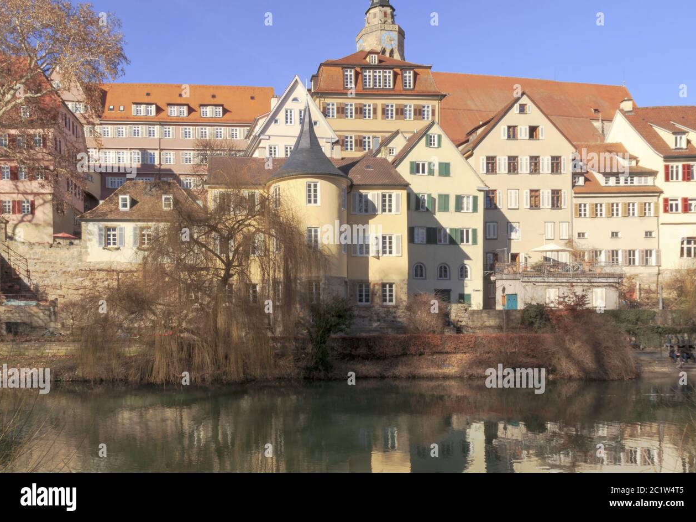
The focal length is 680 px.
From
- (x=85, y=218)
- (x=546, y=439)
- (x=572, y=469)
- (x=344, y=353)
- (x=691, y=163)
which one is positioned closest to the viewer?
(x=572, y=469)

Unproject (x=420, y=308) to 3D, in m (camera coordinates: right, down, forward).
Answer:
(3.58, 2.34, 33.54)

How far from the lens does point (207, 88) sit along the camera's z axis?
72.1 metres

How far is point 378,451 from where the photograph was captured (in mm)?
17433

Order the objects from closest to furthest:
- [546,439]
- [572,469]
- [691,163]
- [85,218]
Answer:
[572,469], [546,439], [85,218], [691,163]

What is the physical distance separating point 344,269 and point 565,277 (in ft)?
42.3

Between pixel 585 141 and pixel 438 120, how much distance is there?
617 inches

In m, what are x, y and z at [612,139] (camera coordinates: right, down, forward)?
(20.18, -9.29, 51.63)

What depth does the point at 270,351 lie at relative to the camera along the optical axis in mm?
25831

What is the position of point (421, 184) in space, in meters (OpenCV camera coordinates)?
(4.36, -4.54, 40.22)

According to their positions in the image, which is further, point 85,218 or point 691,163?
point 691,163

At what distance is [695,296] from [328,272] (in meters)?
19.3

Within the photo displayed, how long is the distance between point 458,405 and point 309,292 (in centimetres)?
753

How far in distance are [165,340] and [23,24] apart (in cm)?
1422

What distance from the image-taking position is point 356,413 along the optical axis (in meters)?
22.7

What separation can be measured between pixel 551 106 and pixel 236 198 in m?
45.7

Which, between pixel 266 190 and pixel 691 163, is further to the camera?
pixel 691 163

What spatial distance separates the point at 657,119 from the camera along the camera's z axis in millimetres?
48460

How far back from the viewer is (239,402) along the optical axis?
79.1 ft

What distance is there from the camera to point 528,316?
33.6 meters

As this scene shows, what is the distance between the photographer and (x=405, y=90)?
172ft

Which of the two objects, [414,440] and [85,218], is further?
[85,218]

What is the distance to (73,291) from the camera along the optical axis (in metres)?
37.7
